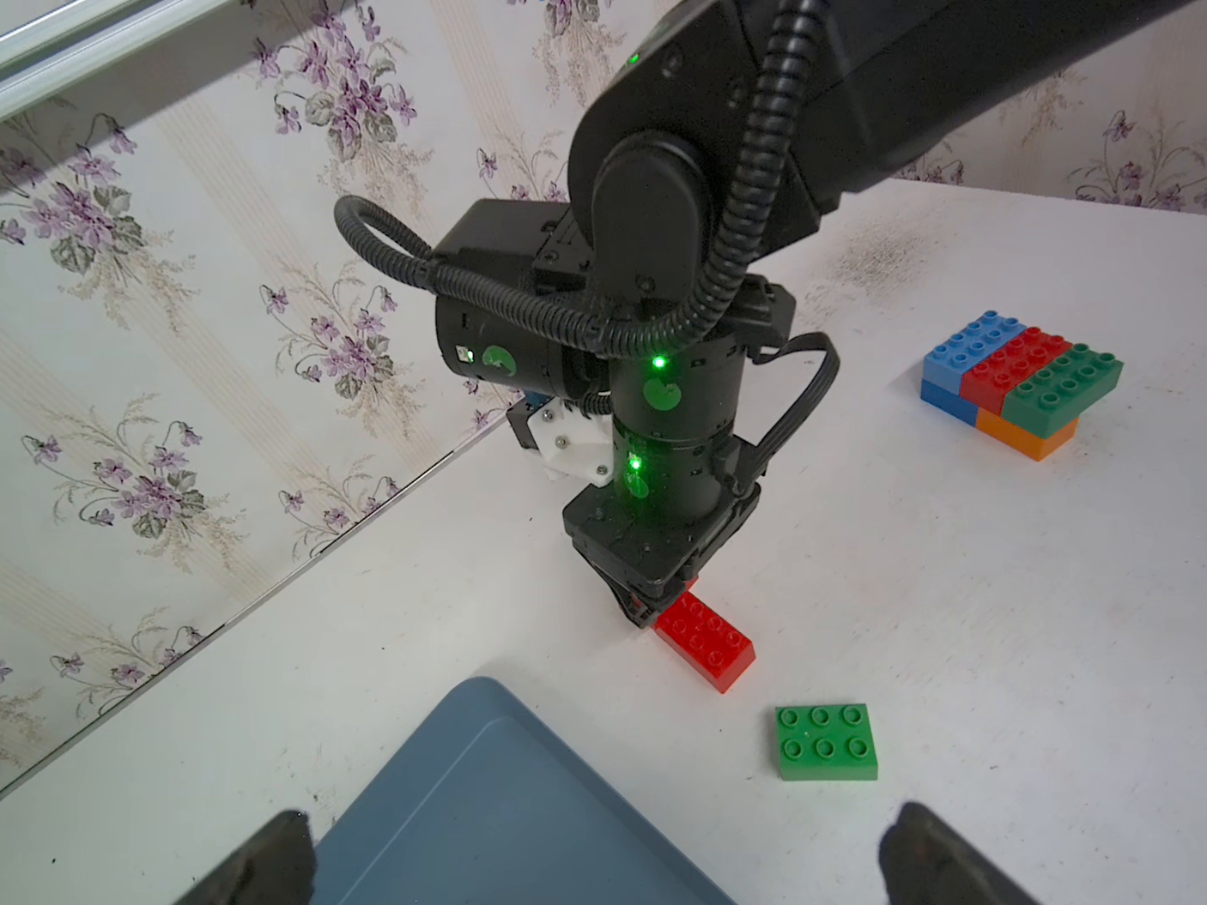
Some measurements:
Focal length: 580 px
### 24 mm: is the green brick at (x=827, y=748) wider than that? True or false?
True.

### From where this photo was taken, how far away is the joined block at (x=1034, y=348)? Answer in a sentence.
The depth is 397 mm.

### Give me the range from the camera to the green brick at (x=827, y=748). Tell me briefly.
304 mm.

